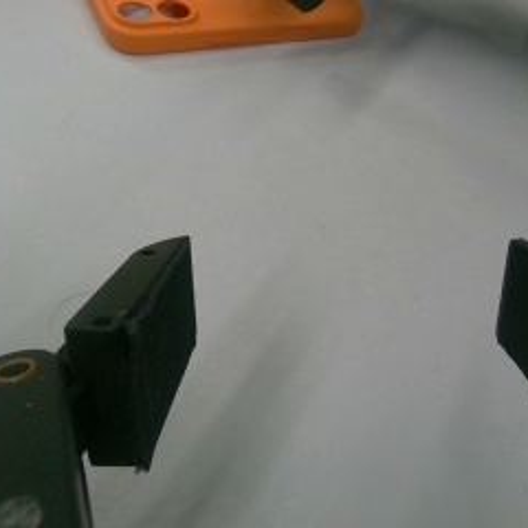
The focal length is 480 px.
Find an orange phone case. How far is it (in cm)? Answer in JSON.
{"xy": [148, 27], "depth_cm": 23.2}
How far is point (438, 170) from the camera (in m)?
0.242
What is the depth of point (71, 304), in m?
0.158
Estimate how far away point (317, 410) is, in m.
0.159
